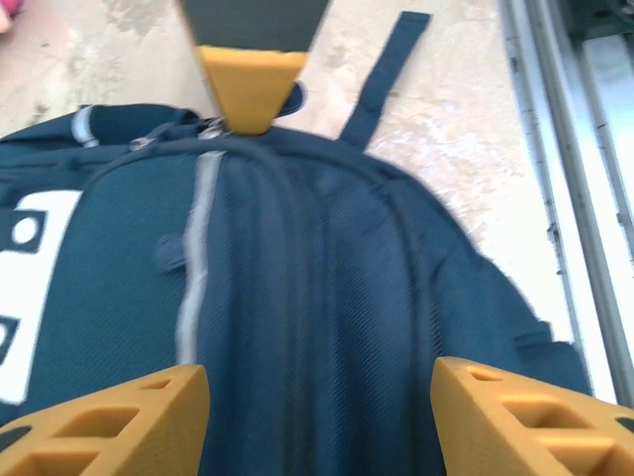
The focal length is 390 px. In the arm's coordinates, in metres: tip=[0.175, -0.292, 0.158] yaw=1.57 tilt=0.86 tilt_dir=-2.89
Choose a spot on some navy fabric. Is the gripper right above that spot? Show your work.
Navy fabric: at (362, 124)
Where the gripper would land: (337, 378)
Error right in the image ~ -0.005 m (measured parallel to the ground, though from here the point appears right of the landing spot)
Error up in the image ~ 0.173 m
Image right, in the arm's axes = (cos(yaw), sin(yaw)) = (cos(1.57), sin(1.57)) = (0.001, 1.000)
Image up, in the arm's axes = (-sin(yaw), cos(yaw)) = (-1.000, 0.001)
Move = error right * image right + error up * image up = -0.005 * (0.001, 1.000) + 0.173 * (-1.000, 0.001) = (-0.173, -0.005) m
New position = tip + move = (0.175, -0.292) + (-0.173, -0.005) = (0.002, -0.297) m
Length of the move = sqrt((-0.173)**2 + (-0.005)**2) = 0.173 m
Lined up (within 0.02 m)? 0.173 >= 0.02, so no
